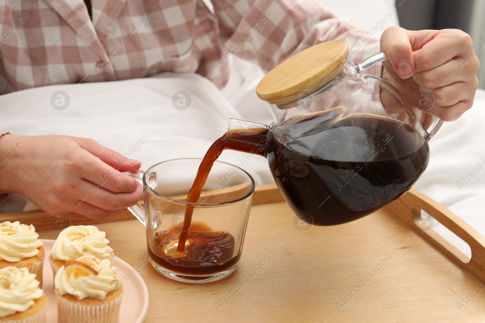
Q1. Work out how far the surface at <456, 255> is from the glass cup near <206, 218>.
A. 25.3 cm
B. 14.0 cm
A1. A. 25.3 cm

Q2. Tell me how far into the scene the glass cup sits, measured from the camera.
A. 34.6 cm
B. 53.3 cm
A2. B. 53.3 cm

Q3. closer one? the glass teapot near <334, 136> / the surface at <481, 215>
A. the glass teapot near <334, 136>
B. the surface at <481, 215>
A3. A. the glass teapot near <334, 136>

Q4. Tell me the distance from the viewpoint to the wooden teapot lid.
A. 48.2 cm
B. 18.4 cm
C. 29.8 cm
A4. A. 48.2 cm

